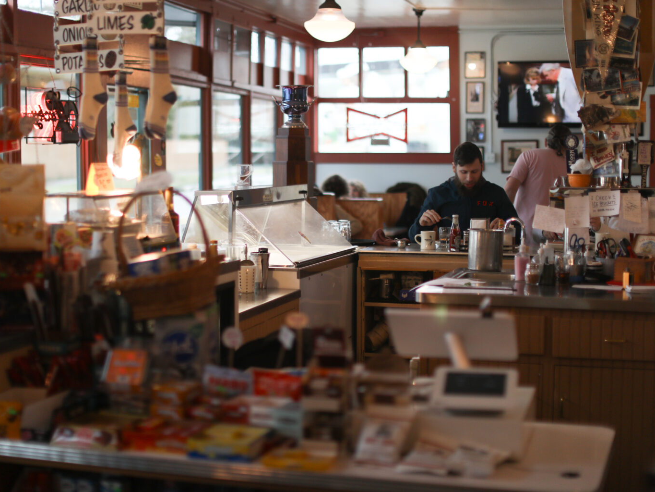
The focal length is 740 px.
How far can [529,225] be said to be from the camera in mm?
6566

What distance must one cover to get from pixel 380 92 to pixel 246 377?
8.24 m

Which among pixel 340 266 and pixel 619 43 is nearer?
pixel 619 43

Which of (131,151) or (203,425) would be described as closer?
(203,425)

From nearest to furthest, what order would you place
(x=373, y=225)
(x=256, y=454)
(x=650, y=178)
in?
(x=256, y=454), (x=373, y=225), (x=650, y=178)

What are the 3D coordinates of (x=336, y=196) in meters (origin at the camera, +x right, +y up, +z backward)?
(0.09, 0.49, -7.32)

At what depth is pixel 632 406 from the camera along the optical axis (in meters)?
3.13

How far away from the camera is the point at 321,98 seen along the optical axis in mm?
9729

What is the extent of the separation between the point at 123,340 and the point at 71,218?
0.64 metres

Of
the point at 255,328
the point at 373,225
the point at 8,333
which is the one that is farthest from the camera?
the point at 373,225

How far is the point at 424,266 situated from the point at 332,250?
25.8 inches

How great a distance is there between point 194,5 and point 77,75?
2.00 meters

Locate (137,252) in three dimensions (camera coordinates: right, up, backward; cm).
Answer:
(-58, -2, -228)

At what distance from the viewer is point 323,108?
9.76m

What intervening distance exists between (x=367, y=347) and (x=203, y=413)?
354 cm

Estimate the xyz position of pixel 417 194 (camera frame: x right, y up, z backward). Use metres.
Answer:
(1.05, 0.60, -8.60)

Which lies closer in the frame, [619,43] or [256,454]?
[256,454]

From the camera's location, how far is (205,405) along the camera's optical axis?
1710 mm

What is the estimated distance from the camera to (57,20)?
2772 millimetres

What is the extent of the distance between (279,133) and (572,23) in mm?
2224

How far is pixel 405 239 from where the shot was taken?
532 centimetres

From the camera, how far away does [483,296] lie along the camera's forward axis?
10.6 ft

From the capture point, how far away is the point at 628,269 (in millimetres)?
3427
